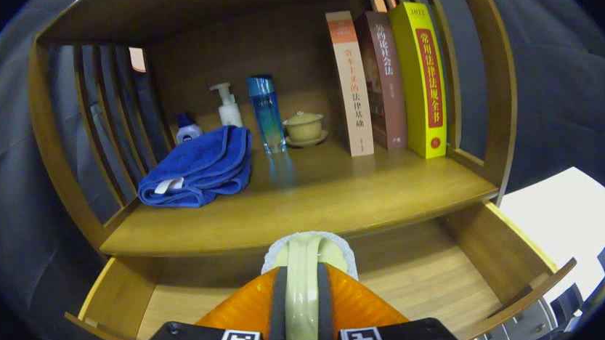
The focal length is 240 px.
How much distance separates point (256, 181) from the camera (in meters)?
0.386

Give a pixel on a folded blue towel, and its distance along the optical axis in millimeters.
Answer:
(201, 168), 339 millimeters

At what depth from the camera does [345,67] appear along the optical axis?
1.134 feet

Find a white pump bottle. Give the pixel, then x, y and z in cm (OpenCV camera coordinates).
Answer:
(227, 107), at (-16.7, -16.2, 49.8)

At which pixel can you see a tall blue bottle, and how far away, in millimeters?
(266, 114), 492 millimeters

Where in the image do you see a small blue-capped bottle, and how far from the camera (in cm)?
(187, 128), 50.7 cm

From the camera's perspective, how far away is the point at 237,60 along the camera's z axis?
490 mm

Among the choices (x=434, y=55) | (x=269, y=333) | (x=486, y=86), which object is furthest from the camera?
(x=434, y=55)

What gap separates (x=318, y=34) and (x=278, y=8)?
126 millimetres

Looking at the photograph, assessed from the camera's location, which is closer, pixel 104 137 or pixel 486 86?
pixel 486 86

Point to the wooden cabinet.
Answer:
(500, 70)

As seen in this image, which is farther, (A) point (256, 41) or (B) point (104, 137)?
(A) point (256, 41)

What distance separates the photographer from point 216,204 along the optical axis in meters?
0.331

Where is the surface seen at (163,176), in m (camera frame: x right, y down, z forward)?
(-0.227, 0.011, 0.341)

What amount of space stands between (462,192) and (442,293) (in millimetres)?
153

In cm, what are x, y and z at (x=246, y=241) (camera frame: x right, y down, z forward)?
(-5.9, 8.7, 23.8)

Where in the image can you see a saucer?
(308, 143)

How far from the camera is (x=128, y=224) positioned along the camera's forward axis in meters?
0.303

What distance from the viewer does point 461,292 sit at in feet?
0.714

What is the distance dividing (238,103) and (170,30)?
0.283 meters

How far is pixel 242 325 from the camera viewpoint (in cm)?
7.1

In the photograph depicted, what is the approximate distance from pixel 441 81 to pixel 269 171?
13.13 inches

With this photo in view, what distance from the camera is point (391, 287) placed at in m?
0.262
